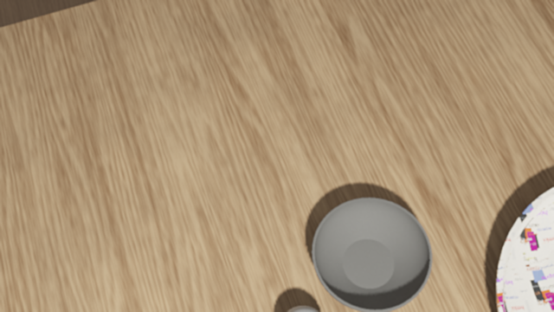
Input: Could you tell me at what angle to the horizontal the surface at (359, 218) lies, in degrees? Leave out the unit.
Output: 40
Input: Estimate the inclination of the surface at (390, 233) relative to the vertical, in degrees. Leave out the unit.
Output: 57
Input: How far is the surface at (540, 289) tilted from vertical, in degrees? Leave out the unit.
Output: 90
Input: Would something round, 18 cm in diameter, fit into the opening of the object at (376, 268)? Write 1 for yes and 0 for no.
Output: 0
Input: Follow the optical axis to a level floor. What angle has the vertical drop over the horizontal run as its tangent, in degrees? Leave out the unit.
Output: 63
